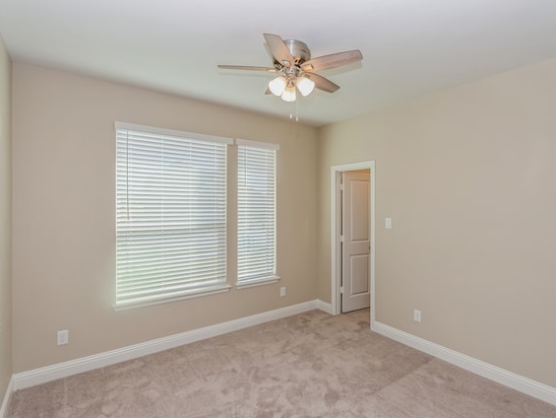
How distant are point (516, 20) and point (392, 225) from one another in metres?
2.21

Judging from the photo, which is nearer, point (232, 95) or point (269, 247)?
point (232, 95)

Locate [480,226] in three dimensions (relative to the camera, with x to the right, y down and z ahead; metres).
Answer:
(1.87, 0.16, 2.85)

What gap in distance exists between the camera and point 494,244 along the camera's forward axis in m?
2.75

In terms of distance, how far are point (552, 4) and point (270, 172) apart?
9.96 ft

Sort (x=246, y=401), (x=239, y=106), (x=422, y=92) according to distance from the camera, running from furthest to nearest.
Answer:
1. (x=239, y=106)
2. (x=422, y=92)
3. (x=246, y=401)

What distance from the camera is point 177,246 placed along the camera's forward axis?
348cm

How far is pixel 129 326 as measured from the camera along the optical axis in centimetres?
320

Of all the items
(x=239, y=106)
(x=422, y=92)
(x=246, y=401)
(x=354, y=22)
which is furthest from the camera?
(x=239, y=106)

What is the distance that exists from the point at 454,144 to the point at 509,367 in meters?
2.04

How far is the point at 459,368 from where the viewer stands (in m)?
2.93

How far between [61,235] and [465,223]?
370 centimetres

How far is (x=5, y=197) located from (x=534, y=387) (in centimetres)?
437

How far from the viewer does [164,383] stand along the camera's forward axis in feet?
9.00

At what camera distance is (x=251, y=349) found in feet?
11.0

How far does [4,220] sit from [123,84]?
1561mm

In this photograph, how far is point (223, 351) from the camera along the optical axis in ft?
10.9

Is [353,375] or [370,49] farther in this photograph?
[353,375]

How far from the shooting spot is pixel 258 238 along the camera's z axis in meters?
4.11

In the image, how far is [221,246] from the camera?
381 centimetres

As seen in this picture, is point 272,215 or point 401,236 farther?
point 272,215

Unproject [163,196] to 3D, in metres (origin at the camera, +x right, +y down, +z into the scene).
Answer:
(-1.19, -0.13, 3.36)

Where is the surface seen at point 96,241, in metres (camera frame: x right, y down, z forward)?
(-1.69, 0.30, 3.03)
